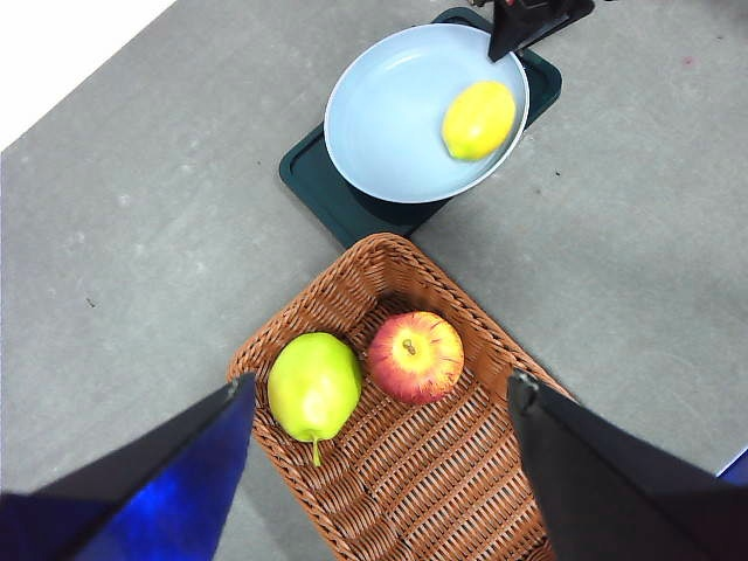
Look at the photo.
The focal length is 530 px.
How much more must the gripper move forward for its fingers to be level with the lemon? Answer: 39.2 centimetres
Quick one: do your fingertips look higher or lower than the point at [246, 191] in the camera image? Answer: lower
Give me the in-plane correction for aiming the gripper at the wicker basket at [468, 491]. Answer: 6.7 centimetres right, 23.1 centimetres down
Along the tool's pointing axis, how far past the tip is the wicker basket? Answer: 22.1 centimetres
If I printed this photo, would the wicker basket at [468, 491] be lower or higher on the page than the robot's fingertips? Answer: lower
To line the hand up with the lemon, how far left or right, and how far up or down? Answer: 8.9 centimetres right, 4.0 centimetres up
